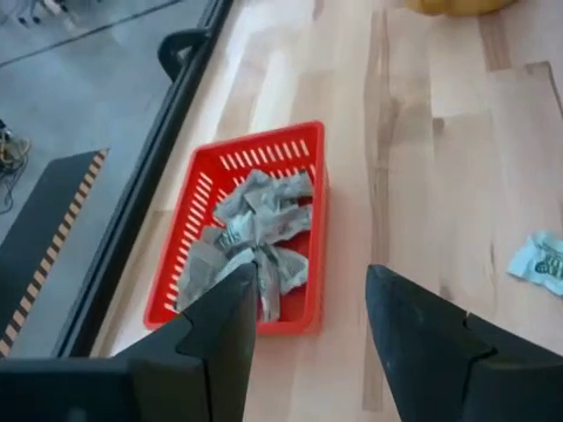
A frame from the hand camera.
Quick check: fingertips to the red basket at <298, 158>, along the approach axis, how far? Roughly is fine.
0.20 meters
